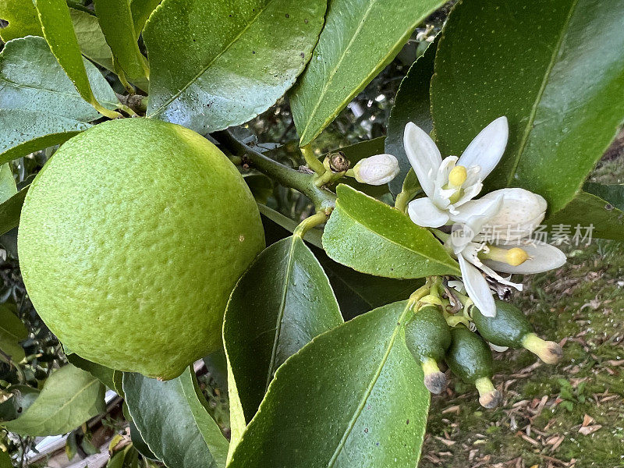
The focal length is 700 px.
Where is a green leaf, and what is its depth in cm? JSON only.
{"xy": [274, 315], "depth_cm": 21.2}
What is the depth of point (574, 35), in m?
0.179
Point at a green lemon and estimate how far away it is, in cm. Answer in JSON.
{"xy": [137, 245], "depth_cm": 18.4}
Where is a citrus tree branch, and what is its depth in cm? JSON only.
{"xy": [279, 172], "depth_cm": 23.5}
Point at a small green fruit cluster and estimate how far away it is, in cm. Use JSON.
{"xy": [472, 346], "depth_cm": 17.8}
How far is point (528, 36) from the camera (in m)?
0.181
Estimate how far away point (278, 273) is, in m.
0.210
